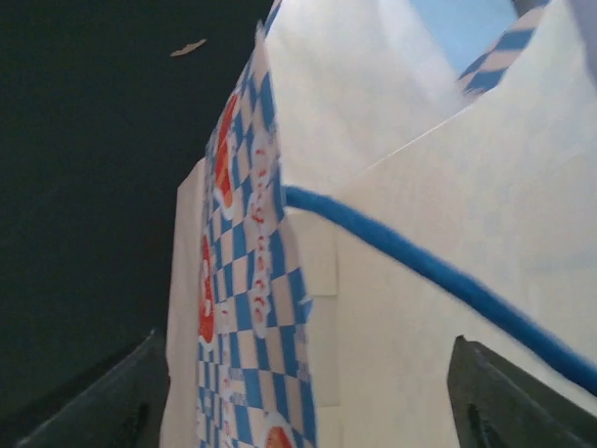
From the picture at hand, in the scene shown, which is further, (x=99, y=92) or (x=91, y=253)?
(x=99, y=92)

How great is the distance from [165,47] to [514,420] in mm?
411

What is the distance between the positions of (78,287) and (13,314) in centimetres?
4.3

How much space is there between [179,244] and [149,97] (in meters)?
0.144

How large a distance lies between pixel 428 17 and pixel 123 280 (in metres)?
0.466

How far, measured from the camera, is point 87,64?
35.2 centimetres

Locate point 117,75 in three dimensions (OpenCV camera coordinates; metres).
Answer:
(-0.163, -0.133, 0.359)

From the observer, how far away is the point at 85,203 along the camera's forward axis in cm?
32.3

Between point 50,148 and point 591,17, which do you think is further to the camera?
point 591,17

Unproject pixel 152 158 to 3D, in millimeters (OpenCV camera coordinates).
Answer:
(-127, -58, 352)

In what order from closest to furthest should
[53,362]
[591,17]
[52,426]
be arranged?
[52,426]
[53,362]
[591,17]

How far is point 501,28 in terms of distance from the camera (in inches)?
21.55

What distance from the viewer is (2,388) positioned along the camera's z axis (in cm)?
27.4

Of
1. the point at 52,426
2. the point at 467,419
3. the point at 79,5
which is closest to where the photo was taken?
the point at 52,426

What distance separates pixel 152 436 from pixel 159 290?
0.823 ft

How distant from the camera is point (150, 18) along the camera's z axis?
0.386 meters

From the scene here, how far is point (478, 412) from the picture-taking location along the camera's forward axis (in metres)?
0.080

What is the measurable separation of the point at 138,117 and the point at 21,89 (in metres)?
0.090

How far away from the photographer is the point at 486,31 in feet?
1.747

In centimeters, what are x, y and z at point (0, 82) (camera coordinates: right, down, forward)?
(-23.9, -11.4, 32.3)

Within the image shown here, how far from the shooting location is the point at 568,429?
55mm

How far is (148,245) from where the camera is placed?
0.333 m

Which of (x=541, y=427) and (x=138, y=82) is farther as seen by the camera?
(x=138, y=82)
